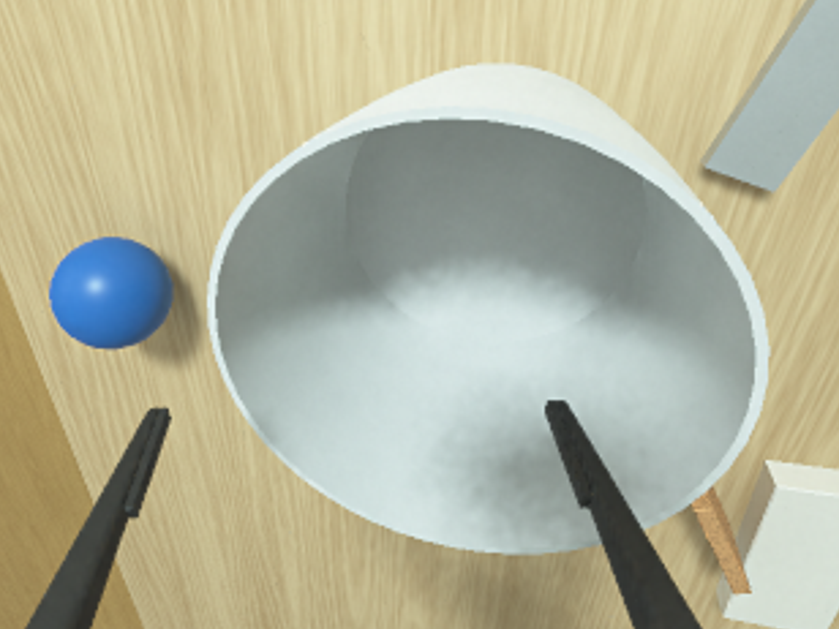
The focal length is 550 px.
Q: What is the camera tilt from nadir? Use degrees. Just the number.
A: 36
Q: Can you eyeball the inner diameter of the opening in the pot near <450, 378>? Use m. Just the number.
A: 0.140
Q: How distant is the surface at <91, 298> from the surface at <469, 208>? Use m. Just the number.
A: 0.174
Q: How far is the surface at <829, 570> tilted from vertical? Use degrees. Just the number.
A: 90
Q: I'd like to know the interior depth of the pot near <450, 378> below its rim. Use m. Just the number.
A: 0.101
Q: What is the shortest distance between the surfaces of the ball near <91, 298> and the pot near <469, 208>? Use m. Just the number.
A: 0.089
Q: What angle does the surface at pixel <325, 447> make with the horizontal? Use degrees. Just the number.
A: 87
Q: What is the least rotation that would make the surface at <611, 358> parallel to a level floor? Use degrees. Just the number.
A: 84
